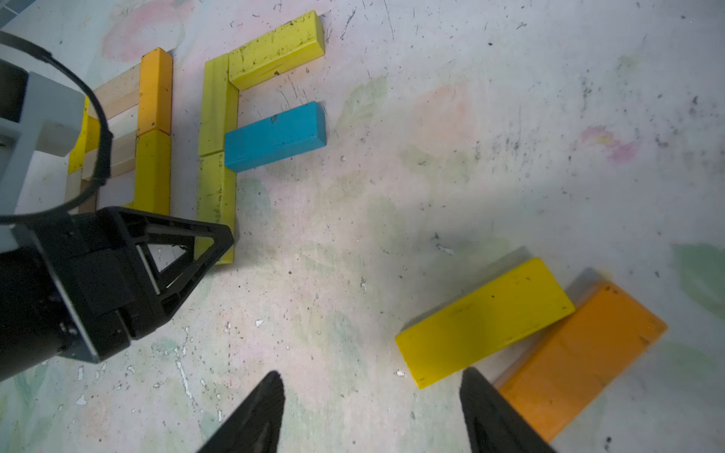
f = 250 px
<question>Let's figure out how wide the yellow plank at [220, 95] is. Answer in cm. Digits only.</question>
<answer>3.3</answer>
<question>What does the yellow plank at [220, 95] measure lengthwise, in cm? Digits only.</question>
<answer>9.1</answer>
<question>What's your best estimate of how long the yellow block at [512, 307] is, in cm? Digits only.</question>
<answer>8.9</answer>
